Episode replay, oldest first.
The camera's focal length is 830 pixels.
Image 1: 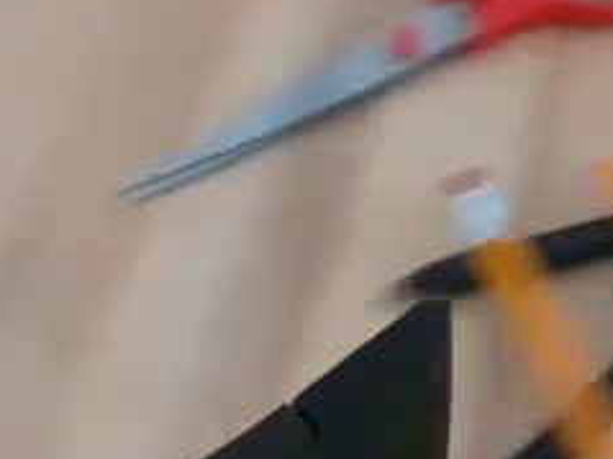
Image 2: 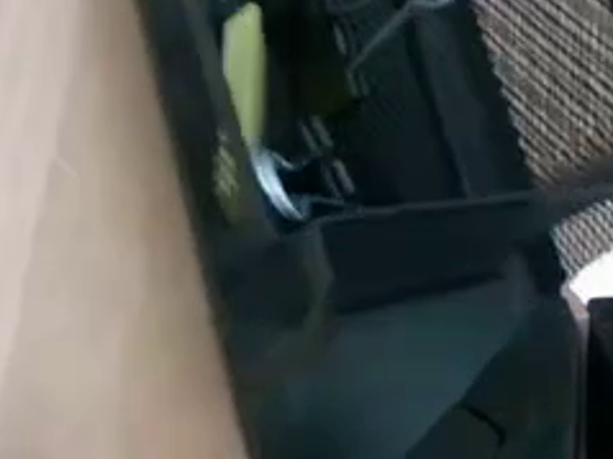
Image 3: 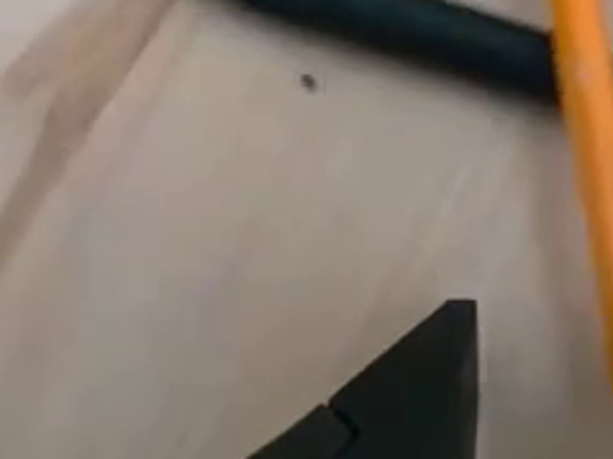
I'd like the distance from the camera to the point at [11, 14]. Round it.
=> 0.12 meters
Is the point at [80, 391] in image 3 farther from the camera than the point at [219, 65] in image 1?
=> no
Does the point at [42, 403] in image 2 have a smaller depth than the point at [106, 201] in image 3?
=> no
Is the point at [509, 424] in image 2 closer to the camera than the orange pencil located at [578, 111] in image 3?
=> yes
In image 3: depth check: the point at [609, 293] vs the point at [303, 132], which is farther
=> the point at [303, 132]
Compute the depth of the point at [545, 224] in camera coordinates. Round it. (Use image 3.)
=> 0.11 meters
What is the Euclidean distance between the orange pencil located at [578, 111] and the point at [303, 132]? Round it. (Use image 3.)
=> 0.04 meters
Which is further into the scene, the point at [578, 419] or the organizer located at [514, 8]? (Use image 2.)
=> the organizer located at [514, 8]
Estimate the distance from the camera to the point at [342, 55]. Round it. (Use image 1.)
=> 0.23 meters
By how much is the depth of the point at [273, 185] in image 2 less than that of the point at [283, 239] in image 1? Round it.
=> 0.04 meters
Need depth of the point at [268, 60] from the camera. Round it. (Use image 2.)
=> 0.20 meters
